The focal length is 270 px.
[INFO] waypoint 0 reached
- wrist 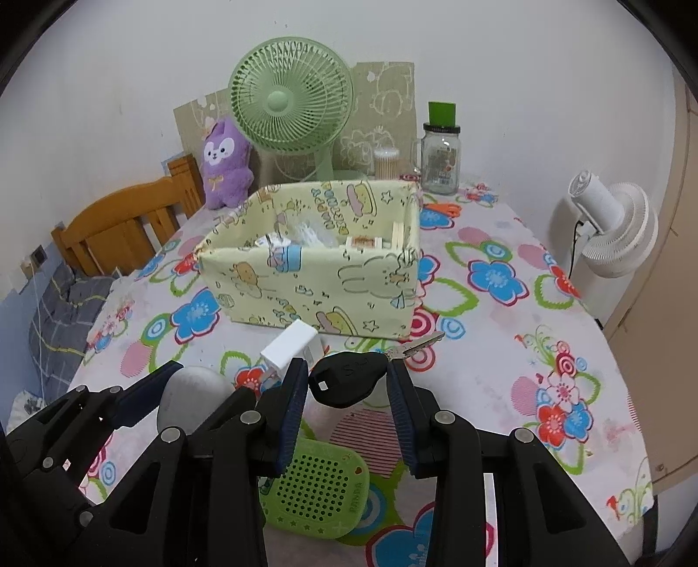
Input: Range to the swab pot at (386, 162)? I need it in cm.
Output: approximately 50.4 cm
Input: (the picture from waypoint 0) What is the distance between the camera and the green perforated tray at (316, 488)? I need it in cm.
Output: approximately 15.0 cm
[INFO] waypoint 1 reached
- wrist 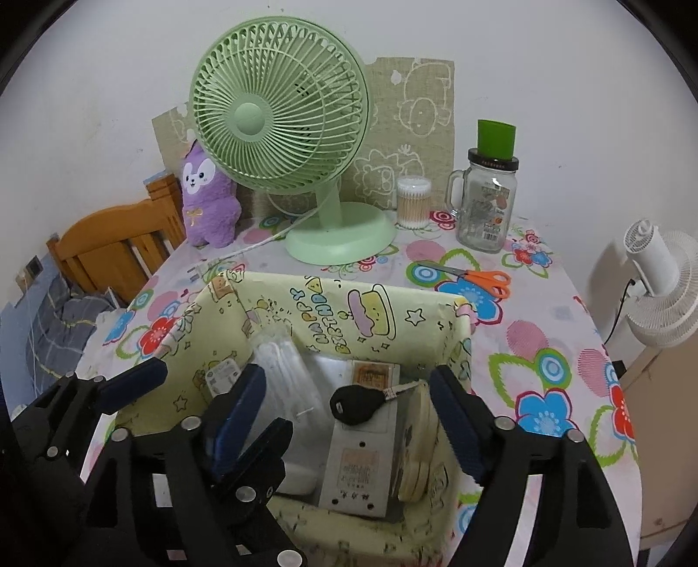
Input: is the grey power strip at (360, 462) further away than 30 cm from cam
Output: no
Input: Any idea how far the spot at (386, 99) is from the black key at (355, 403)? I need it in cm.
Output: approximately 43.5 cm
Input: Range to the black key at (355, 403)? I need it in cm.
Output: approximately 17.9 cm
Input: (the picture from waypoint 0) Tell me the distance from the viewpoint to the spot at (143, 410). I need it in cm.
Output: approximately 10.4 cm
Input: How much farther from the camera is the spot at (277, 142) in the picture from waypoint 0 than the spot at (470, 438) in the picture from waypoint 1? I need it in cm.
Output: 31.5 cm
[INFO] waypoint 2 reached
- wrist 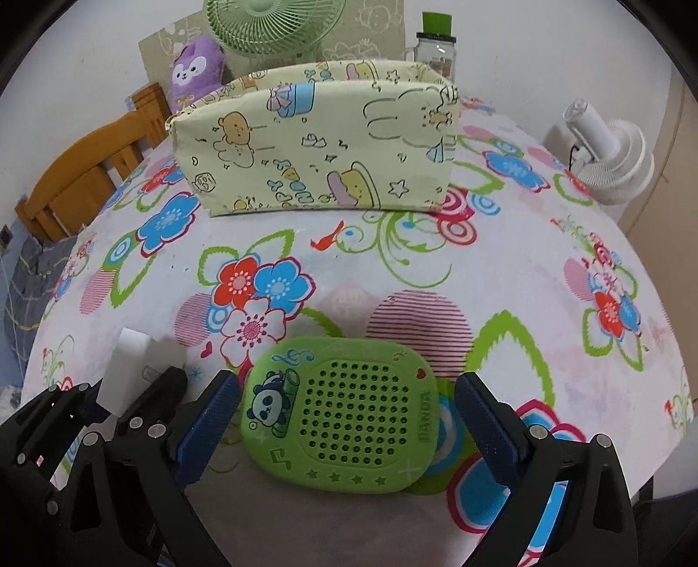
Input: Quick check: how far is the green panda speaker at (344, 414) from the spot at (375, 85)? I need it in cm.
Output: approximately 16.7 cm
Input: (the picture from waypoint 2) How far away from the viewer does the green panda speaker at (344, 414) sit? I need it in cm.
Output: approximately 11.0 cm
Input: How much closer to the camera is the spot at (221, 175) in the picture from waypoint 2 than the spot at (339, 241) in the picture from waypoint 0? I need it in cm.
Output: 17.6 cm
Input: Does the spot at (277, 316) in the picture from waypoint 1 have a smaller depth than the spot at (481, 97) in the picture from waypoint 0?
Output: yes
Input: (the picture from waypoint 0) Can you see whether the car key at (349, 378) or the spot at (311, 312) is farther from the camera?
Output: the spot at (311, 312)
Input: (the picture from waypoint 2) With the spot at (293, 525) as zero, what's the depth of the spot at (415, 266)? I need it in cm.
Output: approximately 7.5 cm
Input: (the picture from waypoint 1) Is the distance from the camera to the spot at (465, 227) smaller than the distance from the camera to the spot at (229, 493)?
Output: no
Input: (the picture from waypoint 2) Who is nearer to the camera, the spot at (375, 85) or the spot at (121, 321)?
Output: the spot at (375, 85)
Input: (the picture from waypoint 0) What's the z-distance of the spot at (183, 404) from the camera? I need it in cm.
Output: approximately 11.0 cm
